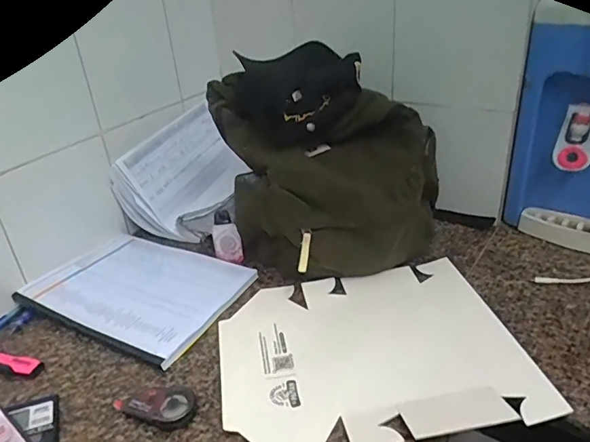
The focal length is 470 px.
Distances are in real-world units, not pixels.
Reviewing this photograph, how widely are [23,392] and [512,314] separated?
61.5cm

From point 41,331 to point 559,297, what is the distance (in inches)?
28.11

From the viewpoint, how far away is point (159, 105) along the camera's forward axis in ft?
3.050

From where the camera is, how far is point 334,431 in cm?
48.4

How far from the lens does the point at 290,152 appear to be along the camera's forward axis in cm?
64.2

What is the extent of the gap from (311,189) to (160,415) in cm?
33.8

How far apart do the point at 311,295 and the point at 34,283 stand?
0.419 m

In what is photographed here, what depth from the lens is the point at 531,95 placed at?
0.644 meters

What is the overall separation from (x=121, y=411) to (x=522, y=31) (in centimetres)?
65.4

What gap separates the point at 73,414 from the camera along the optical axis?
0.527 metres

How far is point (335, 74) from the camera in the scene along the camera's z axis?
0.669m

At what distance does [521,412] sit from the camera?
495mm

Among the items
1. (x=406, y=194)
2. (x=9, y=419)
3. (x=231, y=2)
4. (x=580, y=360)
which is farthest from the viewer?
(x=231, y=2)

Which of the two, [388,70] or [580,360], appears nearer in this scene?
[580,360]

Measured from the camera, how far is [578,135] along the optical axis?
2.324ft

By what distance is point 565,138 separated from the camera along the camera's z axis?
0.693 metres

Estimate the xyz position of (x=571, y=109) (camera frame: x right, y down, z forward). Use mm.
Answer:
(403, -163, 691)

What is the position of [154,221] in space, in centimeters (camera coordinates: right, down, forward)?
(-24.6, 0.1, 83.1)

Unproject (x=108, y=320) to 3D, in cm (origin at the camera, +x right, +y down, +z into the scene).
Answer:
(-25.6, 13.6, 64.9)

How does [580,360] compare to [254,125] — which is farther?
[254,125]

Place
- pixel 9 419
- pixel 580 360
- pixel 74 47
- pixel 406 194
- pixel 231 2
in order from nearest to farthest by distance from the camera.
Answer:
pixel 9 419, pixel 580 360, pixel 406 194, pixel 74 47, pixel 231 2

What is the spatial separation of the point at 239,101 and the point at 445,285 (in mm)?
392

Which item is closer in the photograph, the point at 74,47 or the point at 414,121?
the point at 414,121
